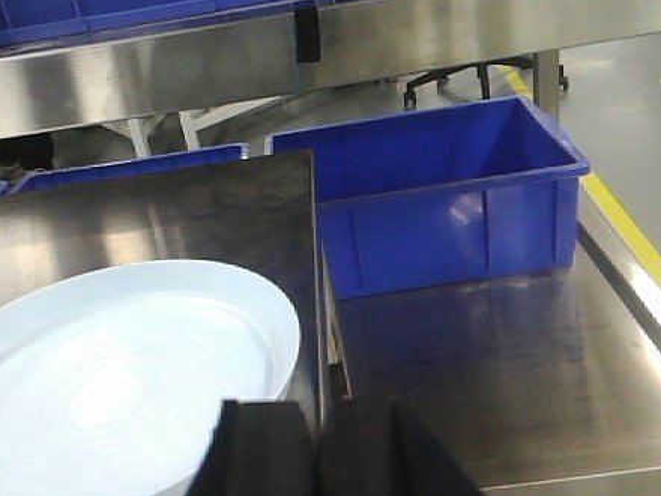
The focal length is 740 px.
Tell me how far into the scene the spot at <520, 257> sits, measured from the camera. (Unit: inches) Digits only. 44.7
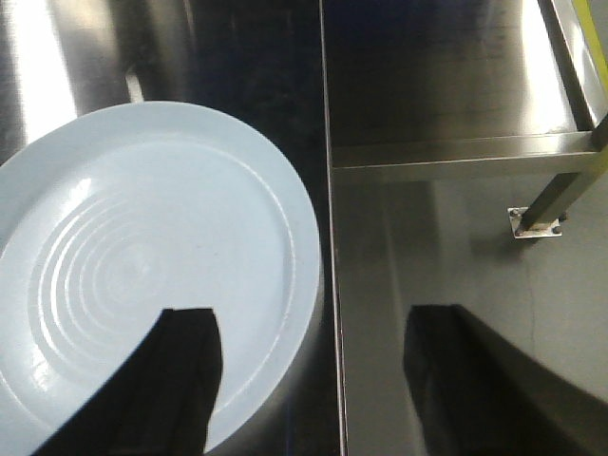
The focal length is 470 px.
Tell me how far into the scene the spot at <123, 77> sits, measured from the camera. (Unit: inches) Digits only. 12.0
